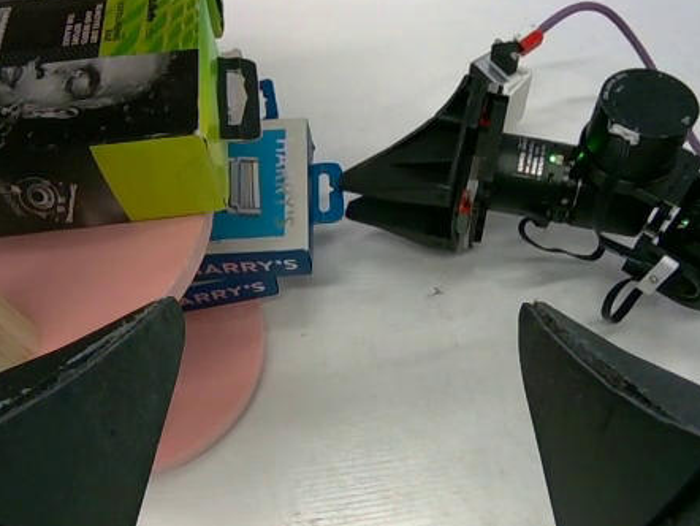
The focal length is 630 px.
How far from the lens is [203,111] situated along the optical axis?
256mm

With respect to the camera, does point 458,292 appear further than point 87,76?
Yes

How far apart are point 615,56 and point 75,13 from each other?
0.518 m

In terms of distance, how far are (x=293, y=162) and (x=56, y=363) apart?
342 millimetres

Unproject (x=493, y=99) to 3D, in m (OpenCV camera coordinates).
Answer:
(0.100, -0.114, 0.425)

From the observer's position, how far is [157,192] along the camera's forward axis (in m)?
0.273

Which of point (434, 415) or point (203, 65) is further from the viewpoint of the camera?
point (434, 415)

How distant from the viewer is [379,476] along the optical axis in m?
0.420

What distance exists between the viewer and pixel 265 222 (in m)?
0.408

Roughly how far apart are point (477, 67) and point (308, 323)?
231 millimetres

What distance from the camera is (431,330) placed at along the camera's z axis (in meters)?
0.470

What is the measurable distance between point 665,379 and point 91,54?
26.0cm

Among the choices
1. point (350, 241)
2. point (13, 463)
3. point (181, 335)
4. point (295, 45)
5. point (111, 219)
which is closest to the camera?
point (13, 463)

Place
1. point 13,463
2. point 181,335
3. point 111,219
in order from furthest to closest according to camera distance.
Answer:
1. point 111,219
2. point 181,335
3. point 13,463

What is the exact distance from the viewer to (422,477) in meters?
0.418

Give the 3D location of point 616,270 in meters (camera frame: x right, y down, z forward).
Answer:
(0.213, 0.006, 0.489)

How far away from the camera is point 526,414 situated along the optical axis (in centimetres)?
43.6

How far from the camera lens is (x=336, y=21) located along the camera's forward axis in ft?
2.108

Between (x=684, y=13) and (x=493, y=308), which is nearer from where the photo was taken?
(x=493, y=308)

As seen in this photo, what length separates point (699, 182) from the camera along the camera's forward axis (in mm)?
382

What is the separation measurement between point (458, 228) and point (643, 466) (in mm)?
360

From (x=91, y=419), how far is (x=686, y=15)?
0.726 meters

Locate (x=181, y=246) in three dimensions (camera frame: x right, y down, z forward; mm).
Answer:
(-76, -8, 284)
